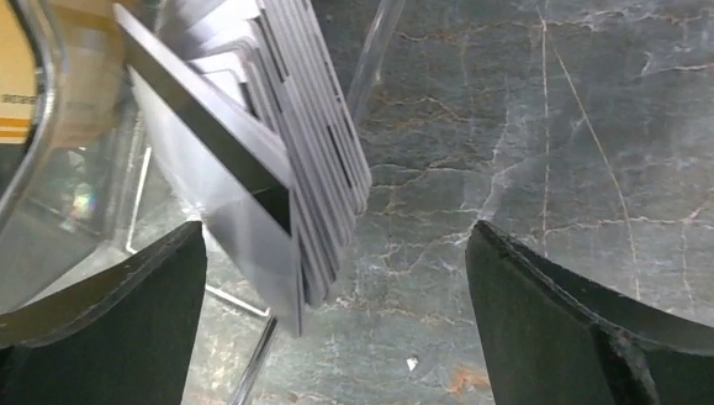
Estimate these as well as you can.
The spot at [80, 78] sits 6 in from the camera.
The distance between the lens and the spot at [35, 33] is 5 in.
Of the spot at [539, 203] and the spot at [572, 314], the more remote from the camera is the spot at [539, 203].
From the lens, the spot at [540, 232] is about 6 in away.
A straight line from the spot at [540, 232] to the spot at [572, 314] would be 3 in long.
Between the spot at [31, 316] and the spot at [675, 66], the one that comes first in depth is the spot at [31, 316].
